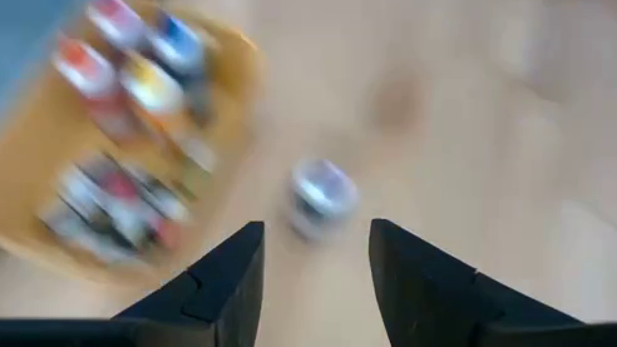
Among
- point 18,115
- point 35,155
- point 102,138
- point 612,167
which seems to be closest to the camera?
point 18,115

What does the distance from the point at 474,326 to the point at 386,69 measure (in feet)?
1.201

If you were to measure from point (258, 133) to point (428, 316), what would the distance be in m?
0.302

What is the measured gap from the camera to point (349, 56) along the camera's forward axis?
0.402 meters

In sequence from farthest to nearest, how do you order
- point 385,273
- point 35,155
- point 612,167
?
point 612,167, point 35,155, point 385,273

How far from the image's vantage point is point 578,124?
399 mm

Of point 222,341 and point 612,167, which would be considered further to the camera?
point 612,167

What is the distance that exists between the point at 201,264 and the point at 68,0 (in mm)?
1725

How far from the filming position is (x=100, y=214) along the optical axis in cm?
30.6

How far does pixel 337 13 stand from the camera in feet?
1.380

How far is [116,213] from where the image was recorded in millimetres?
307

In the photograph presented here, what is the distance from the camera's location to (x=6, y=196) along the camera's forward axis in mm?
269

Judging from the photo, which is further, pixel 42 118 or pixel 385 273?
pixel 42 118

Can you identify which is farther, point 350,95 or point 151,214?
point 350,95

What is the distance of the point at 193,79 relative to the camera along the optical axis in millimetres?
290

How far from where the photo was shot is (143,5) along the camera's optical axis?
1.008 feet

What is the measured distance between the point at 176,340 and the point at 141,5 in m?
0.328

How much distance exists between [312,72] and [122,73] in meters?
0.181

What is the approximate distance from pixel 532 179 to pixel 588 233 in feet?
0.204

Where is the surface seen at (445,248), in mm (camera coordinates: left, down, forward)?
(-113, 62, 342)

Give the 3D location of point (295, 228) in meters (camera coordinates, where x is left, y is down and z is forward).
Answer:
(0.011, 0.045, 0.335)

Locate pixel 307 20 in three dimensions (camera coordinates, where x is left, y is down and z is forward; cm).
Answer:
(0.1, -15.7, 41.4)

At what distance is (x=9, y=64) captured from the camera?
1.307 m
